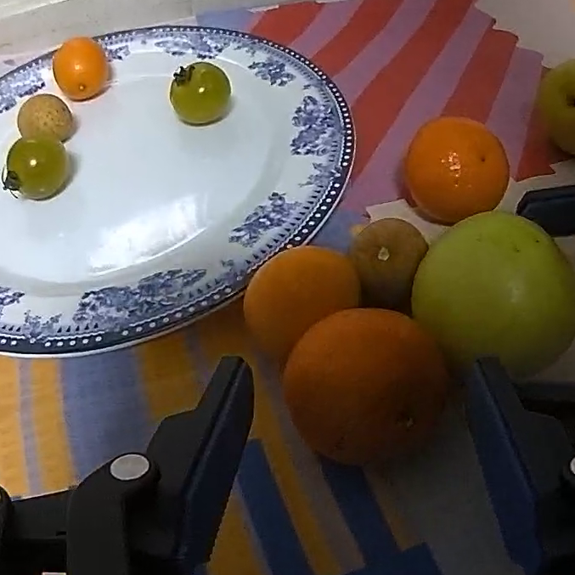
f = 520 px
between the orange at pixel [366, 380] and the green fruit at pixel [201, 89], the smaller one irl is the green fruit.
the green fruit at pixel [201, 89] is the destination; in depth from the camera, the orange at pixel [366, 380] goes farther
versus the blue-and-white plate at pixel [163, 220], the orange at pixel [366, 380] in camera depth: closer
